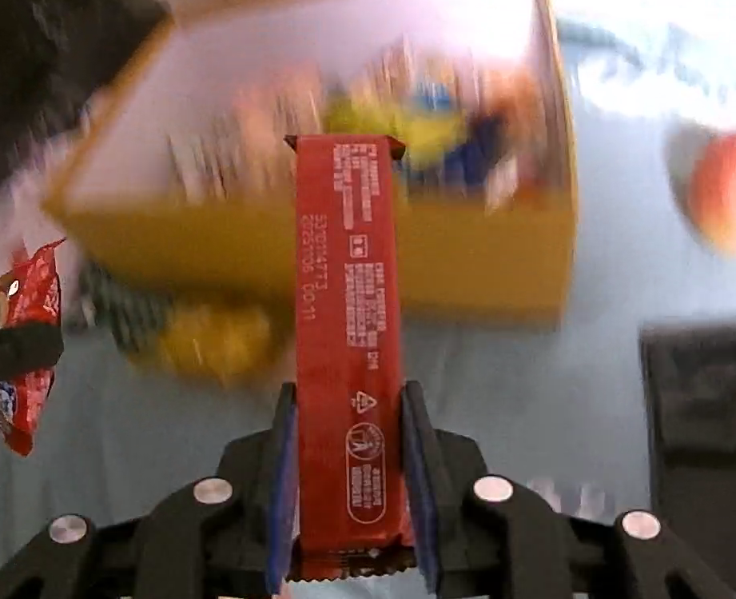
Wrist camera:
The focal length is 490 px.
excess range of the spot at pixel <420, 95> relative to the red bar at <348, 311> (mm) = 208
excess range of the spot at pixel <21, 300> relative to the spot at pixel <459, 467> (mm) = 74
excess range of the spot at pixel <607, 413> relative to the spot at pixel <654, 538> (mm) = 173
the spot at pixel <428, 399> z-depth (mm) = 270
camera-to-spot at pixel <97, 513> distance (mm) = 282
